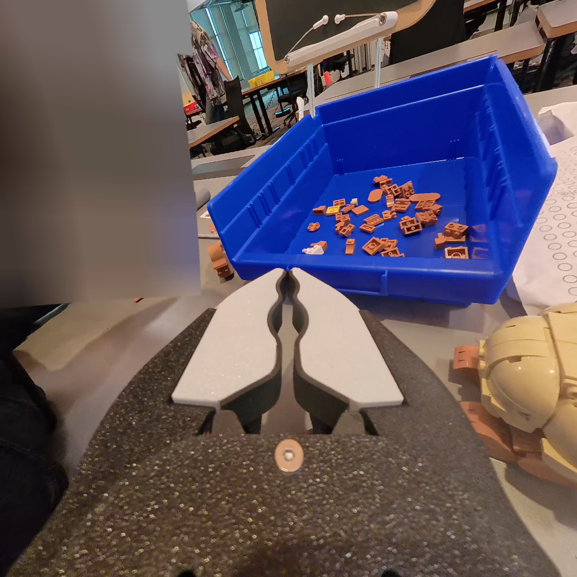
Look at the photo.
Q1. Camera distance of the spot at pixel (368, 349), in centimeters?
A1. I'd say 8cm.

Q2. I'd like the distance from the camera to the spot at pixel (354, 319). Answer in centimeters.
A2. I'd say 9cm.

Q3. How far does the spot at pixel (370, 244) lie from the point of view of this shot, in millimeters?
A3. About 249mm.

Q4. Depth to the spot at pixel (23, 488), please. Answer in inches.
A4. 6in.

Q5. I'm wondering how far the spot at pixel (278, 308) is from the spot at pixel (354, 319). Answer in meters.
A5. roughly 0.03m

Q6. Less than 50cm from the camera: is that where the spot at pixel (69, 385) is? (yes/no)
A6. Yes.

